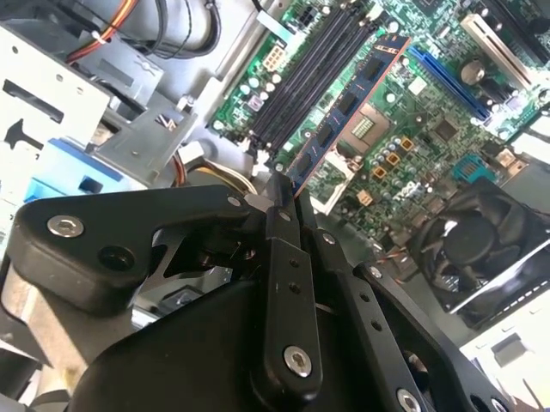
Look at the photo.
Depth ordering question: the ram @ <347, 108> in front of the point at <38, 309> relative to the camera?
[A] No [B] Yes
[A] No

